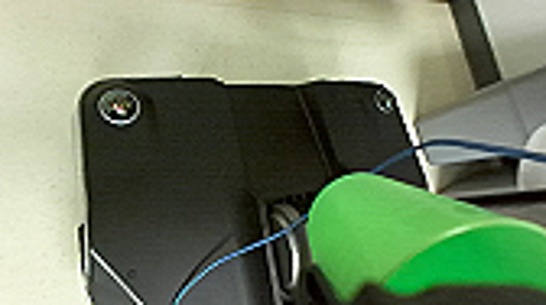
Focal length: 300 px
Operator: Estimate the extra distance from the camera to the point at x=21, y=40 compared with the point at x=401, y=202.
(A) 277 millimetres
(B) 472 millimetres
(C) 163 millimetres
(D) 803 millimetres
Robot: (B)
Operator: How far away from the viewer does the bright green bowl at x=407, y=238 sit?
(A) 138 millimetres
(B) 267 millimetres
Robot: (A)
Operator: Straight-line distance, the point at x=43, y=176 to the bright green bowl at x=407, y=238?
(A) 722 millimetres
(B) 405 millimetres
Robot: (A)
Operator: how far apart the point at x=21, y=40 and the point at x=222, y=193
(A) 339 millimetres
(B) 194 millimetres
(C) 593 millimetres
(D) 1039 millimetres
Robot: (C)
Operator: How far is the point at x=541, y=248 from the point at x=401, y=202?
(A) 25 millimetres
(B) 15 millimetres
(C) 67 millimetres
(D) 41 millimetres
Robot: (C)
